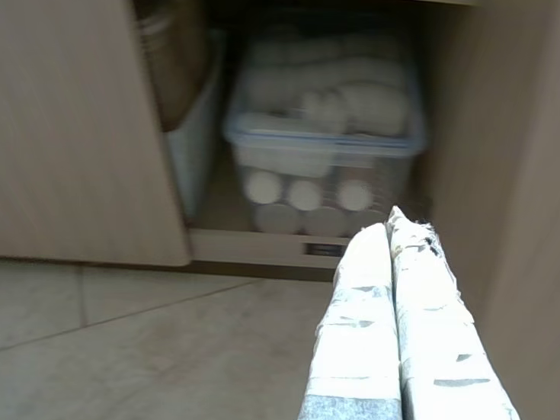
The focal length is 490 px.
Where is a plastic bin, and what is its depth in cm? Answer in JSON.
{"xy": [321, 166], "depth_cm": 76.9}
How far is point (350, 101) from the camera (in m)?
0.815
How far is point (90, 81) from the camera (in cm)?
59.9
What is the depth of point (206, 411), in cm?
75.9
